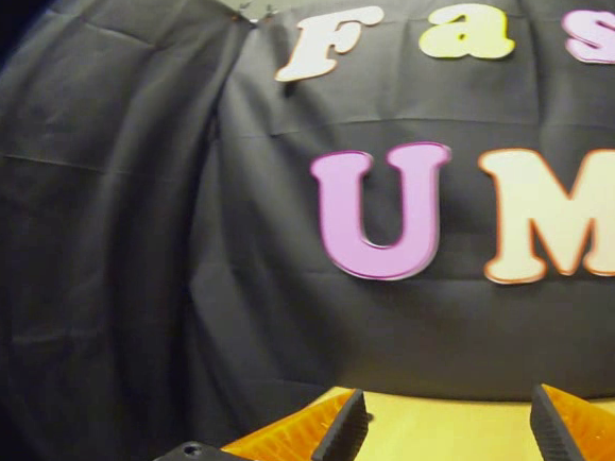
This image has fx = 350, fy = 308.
1. How far off is the spot at (573, 207) from whoever took this picture, in inches? Digits only.
18.1
2. How far off is the spot at (444, 150) from whoever took this picture, in inches? Digits only.
23.4
3. How far off is the spot at (458, 52) from whoever took this picture, in inches? Digits only.
24.7
4. How far off is the spot at (563, 91) from whoever took this picture, in inches? Digits only.
19.3
5. How far off is the spot at (530, 34) from whoever took this picture, in inches? Digits only.
20.8
6. How far off is the spot at (424, 294) from whoever took this picture, in inches? Digits only.
24.3
7. need distance the spot at (573, 207) to the spot at (478, 212)
Answer in inches. Digits only.
7.1
8. depth of the spot at (478, 212)
Answer in inches. Digits only.
22.0
